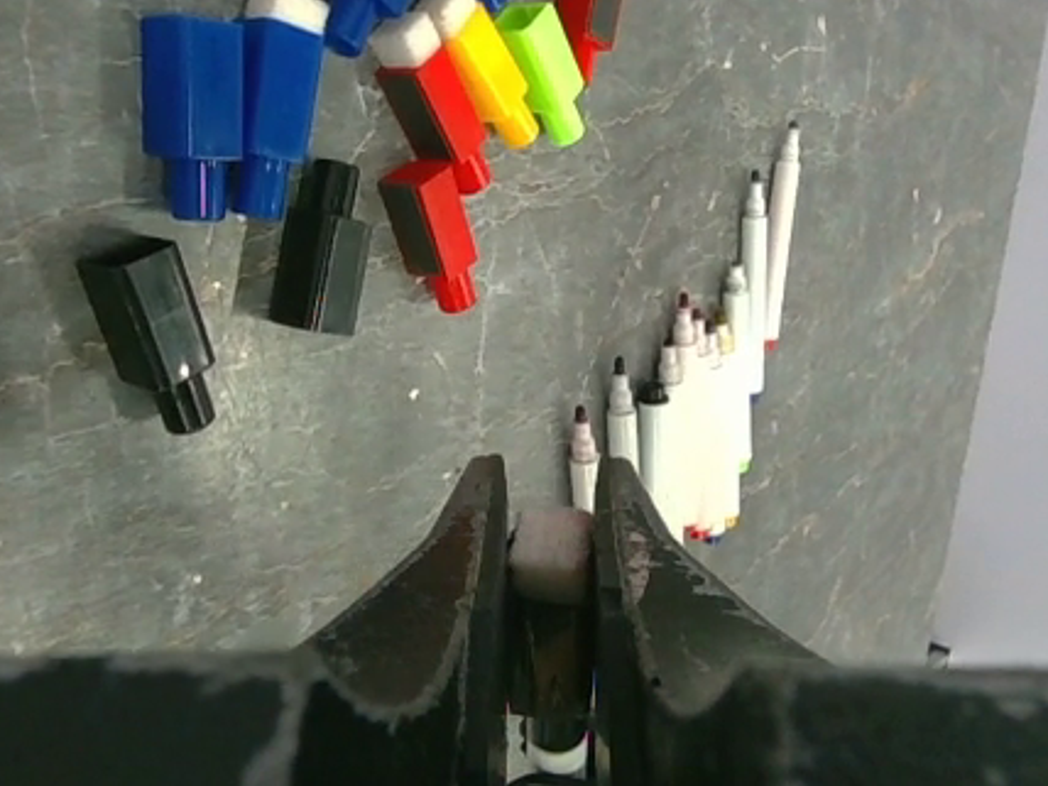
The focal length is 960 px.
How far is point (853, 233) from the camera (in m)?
0.435
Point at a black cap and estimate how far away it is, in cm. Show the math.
Pixel: (138, 282)
Opposite edges: (122, 245), (192, 431)
Apparent span = √((192 − 122)² + (431 − 245)²) = 199 px
Real span ≈ 3.4 cm
Distance from the camera = focal length × real span / apparent span = 960 × 3.4 / 199 = 16.4 cm
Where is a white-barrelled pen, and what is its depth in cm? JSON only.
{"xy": [752, 226], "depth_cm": 33.7}
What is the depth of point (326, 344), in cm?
20.0
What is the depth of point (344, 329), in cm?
18.8
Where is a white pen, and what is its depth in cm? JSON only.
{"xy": [784, 177], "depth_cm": 35.2}
